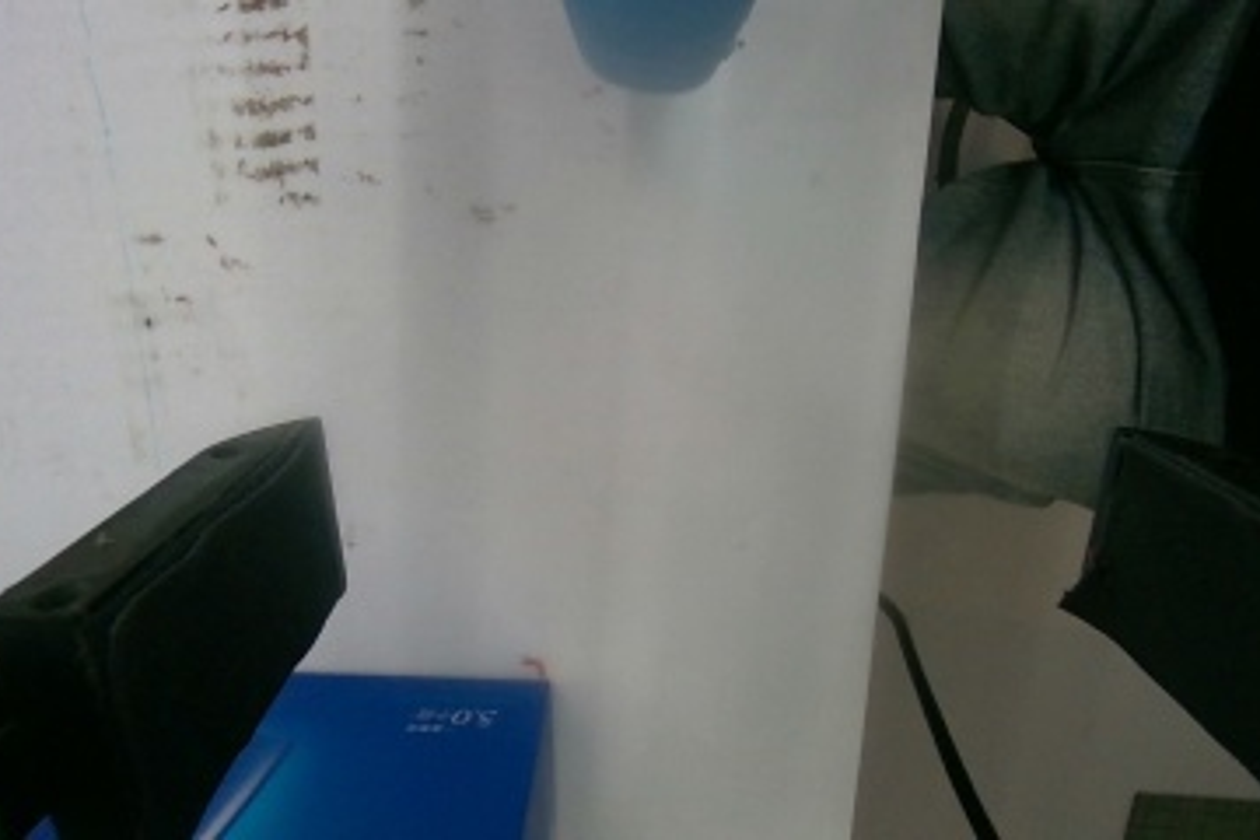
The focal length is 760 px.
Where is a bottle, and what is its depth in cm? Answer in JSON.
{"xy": [652, 36], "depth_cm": 26.6}
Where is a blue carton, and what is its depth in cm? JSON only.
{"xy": [400, 764], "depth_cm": 27.6}
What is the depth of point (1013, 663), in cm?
108.5
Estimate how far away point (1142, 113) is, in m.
0.38
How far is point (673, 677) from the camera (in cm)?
32.8
